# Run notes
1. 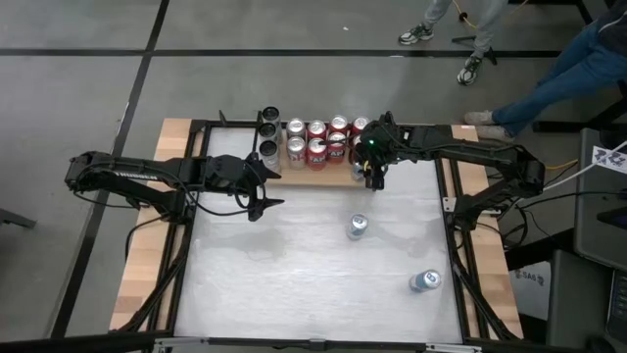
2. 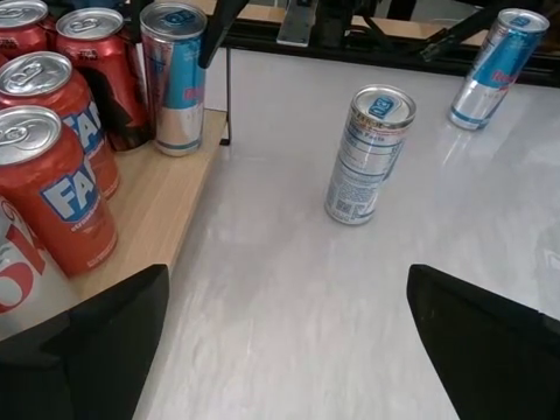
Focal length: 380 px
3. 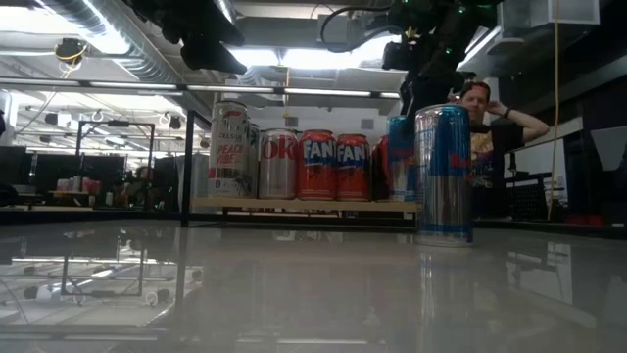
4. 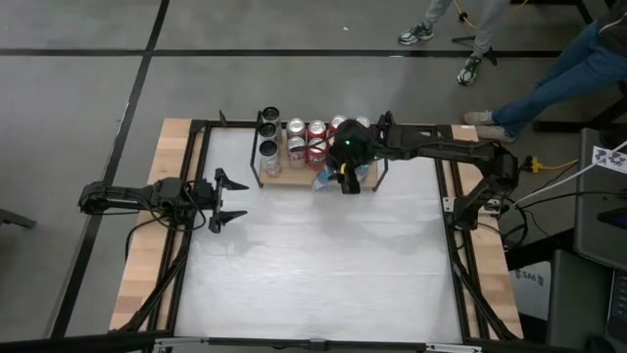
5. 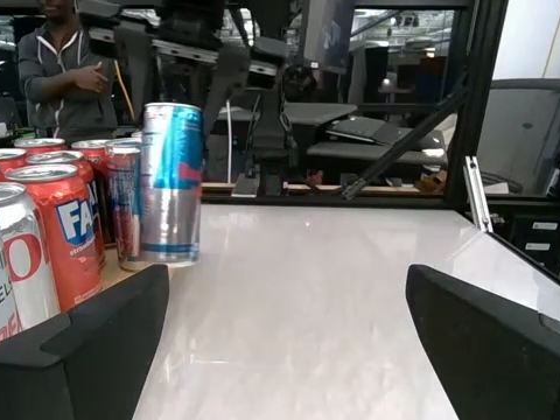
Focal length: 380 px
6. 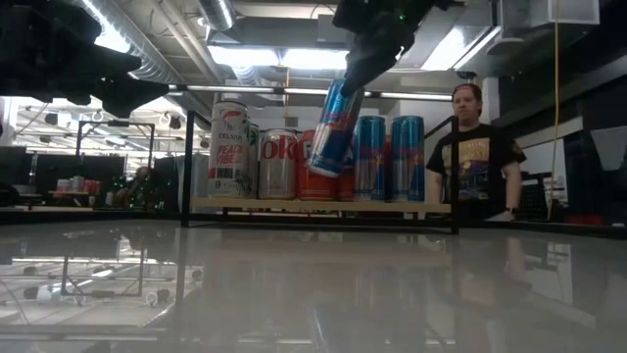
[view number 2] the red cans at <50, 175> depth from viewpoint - 21.1 cm.
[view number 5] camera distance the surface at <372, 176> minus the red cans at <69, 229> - 47.2 cm.
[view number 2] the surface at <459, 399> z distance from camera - 8.7 cm.
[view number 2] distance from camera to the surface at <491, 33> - 44.5 cm.
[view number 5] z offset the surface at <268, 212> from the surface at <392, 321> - 30.1 cm.
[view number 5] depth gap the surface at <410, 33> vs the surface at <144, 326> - 325.2 cm.
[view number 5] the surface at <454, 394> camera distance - 8.8 cm.
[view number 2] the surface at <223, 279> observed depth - 34.8 cm.
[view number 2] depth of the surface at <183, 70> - 30.1 cm.
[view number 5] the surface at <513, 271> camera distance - 52.8 cm.
